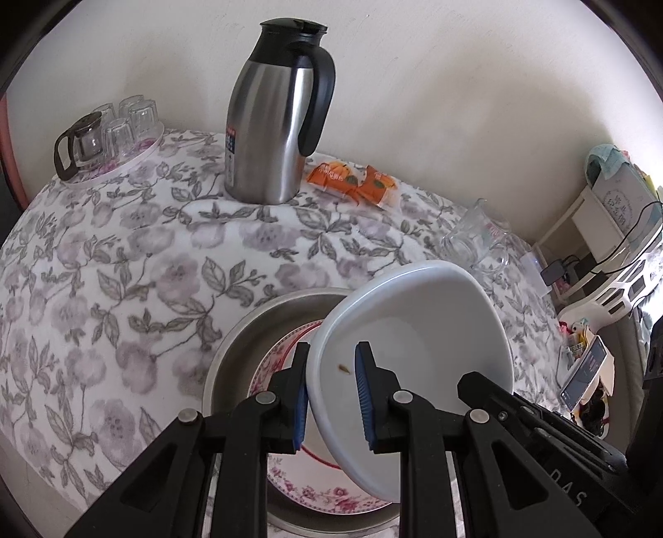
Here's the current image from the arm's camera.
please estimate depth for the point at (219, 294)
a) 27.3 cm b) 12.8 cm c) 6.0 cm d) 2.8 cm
a
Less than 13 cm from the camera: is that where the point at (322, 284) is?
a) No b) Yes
a
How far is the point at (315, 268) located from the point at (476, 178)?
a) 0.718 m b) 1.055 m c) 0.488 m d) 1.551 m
c
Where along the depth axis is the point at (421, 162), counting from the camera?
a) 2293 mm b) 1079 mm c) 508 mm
c
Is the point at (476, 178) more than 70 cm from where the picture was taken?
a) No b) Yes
a
